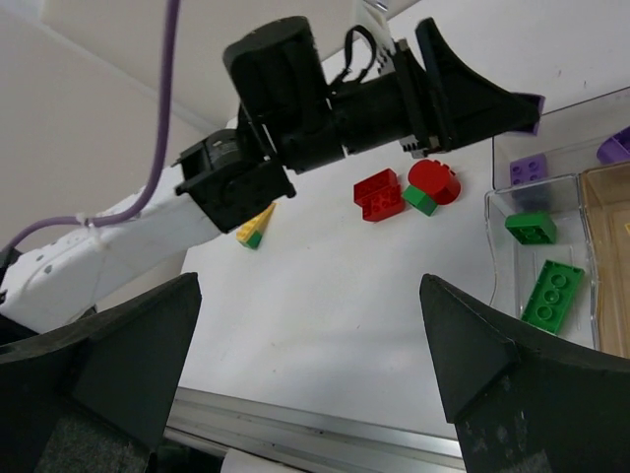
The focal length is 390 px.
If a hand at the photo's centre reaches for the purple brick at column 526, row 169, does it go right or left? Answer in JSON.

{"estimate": "right"}

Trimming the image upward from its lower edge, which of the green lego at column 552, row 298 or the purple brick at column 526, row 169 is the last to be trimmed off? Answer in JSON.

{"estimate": "the purple brick"}

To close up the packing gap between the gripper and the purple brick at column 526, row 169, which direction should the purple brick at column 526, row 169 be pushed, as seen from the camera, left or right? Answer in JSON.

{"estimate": "left"}

